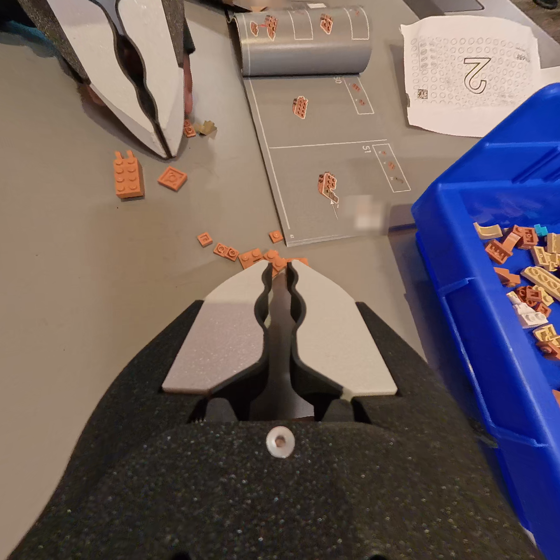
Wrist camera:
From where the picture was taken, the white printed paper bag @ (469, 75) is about 0.260 metres away.
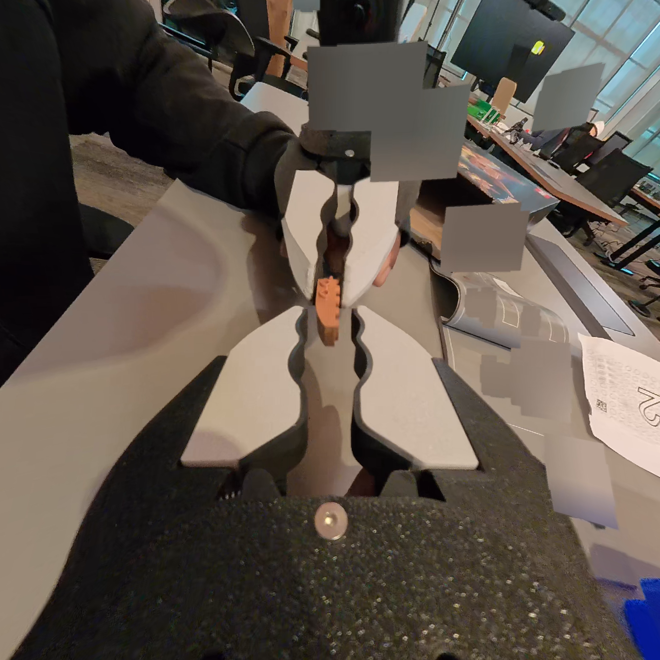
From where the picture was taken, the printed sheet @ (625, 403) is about 0.295 metres away.
